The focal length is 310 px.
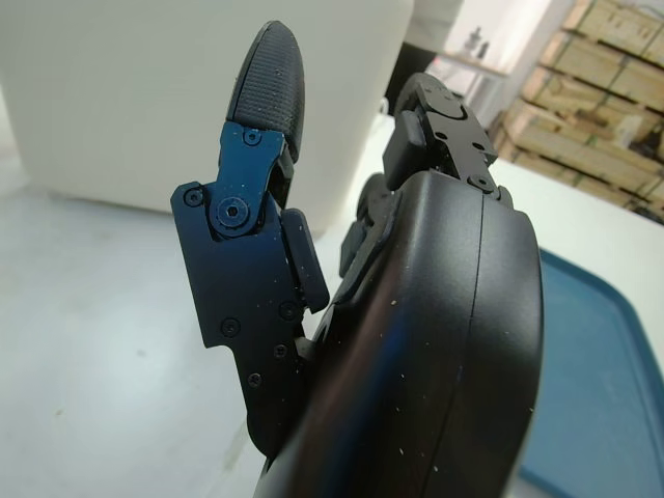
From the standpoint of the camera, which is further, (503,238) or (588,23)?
(588,23)

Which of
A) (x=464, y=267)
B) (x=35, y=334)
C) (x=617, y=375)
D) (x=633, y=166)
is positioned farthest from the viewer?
(x=633, y=166)

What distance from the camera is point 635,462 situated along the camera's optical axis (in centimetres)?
17.7

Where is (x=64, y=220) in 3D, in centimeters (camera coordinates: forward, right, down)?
(21.9, -18.1, -1.6)

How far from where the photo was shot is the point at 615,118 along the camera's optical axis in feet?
7.489

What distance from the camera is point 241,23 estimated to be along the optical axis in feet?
0.525

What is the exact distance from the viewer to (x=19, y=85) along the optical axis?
18.0 centimetres

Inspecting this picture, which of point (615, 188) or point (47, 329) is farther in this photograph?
point (615, 188)

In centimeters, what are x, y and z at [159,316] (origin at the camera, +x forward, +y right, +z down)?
(18.3, -9.5, 4.3)

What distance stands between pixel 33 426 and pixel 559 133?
312.7 cm

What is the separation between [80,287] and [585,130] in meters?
3.170

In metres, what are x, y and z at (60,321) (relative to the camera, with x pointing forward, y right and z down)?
(0.168, -0.142, 0.042)

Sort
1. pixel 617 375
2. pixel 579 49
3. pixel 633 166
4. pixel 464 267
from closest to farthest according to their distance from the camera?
1. pixel 464 267
2. pixel 617 375
3. pixel 633 166
4. pixel 579 49

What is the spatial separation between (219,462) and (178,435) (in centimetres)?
2.3

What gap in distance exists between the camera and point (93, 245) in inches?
8.22

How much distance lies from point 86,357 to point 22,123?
0.158 meters

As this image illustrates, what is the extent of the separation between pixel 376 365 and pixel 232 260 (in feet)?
0.121

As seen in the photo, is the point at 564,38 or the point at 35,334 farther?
the point at 564,38

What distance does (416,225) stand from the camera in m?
0.065

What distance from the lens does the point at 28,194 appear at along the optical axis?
23.0 centimetres

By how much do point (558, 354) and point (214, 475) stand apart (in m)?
0.237

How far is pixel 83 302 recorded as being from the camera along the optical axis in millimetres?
179

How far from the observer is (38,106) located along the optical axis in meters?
0.188
